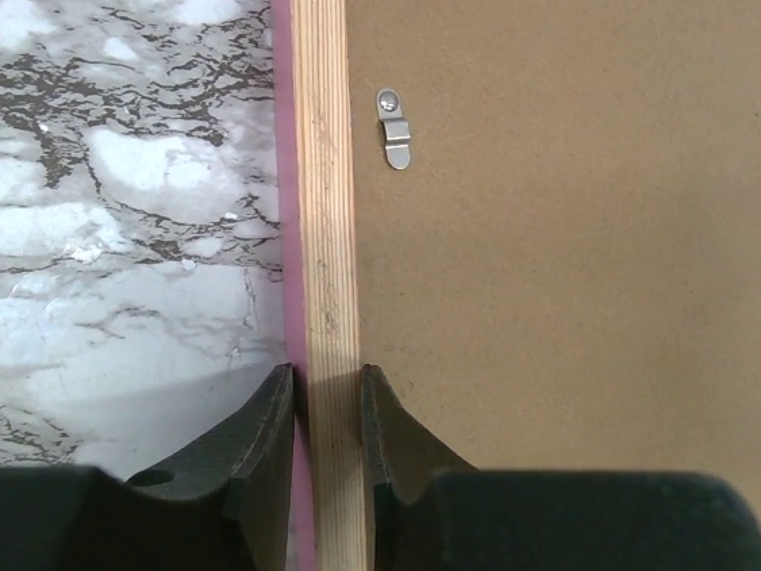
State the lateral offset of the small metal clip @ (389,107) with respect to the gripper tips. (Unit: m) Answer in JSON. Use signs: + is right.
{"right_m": 0.018}
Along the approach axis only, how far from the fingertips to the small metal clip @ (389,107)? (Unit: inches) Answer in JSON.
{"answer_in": 2.5}
